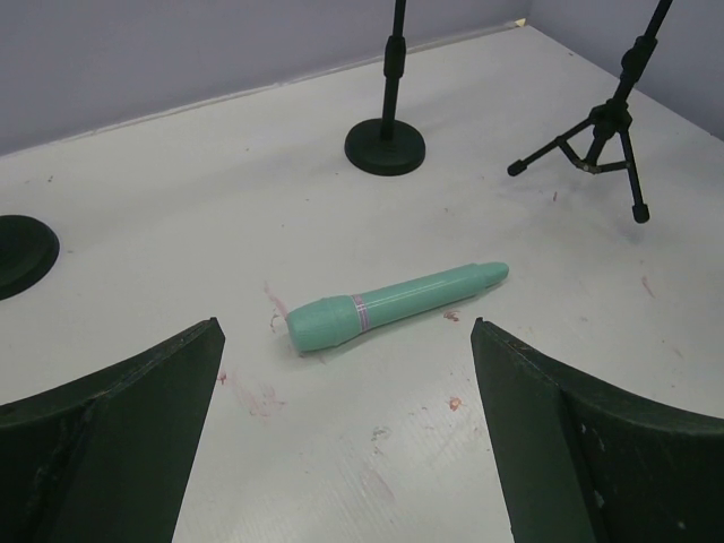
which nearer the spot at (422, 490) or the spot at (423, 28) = The spot at (422, 490).
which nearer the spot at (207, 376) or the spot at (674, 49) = The spot at (207, 376).
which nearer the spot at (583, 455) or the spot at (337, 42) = The spot at (583, 455).
